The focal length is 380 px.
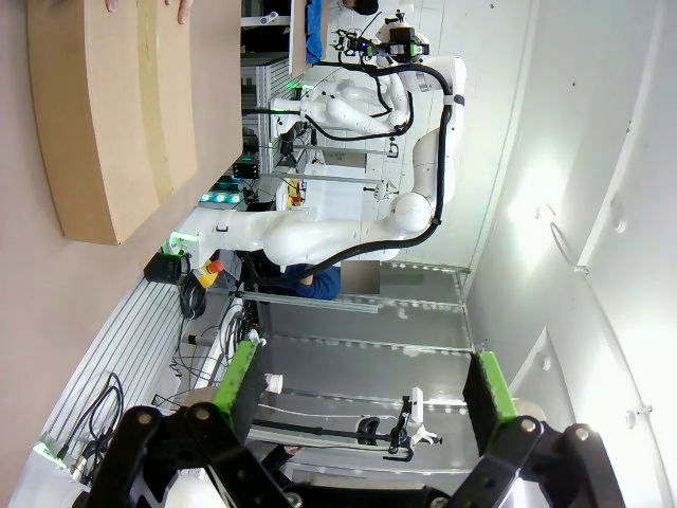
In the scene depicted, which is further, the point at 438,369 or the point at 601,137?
the point at 438,369

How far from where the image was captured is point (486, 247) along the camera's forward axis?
3586mm

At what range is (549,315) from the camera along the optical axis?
2.300 m

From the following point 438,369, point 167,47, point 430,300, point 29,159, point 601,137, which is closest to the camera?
point 29,159

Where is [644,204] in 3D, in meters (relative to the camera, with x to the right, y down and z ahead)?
(1.511, -0.270, 1.452)

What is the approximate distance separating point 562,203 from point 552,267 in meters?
0.434

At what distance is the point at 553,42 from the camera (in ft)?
7.450

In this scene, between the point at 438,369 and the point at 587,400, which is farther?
the point at 438,369

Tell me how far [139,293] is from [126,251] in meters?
0.320

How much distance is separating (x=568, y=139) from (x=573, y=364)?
4.784 feet

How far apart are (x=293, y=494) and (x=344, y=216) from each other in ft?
6.949

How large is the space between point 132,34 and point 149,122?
126 millimetres

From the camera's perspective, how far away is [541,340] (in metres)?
2.324

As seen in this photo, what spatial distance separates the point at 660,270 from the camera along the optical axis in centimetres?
131.8

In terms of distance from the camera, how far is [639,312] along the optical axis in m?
1.438

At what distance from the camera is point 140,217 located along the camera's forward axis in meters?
0.466

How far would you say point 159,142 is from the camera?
48.4 cm

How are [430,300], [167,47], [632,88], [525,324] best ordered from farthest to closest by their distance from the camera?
[430,300] → [525,324] → [632,88] → [167,47]

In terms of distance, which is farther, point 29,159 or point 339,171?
point 339,171

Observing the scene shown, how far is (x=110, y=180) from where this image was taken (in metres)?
0.390

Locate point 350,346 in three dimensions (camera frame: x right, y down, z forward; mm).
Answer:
(101, 749, 3241)

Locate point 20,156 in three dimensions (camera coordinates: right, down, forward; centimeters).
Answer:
(-37.3, -12.1, 32.6)

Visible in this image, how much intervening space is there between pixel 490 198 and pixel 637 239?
2.032 meters
